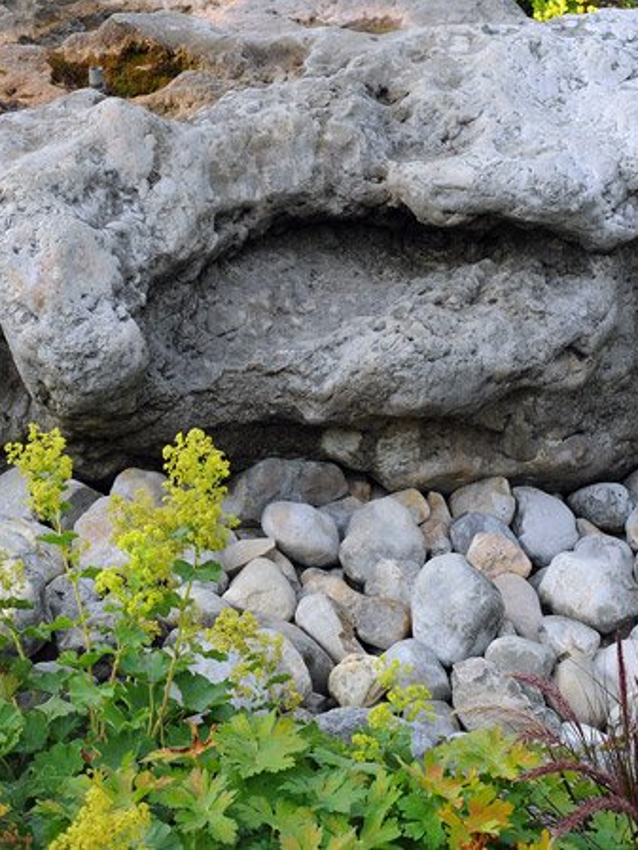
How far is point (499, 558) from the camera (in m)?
4.453
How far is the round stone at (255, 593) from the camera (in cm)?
429.7
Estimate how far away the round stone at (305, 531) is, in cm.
448.8
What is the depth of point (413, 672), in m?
4.066
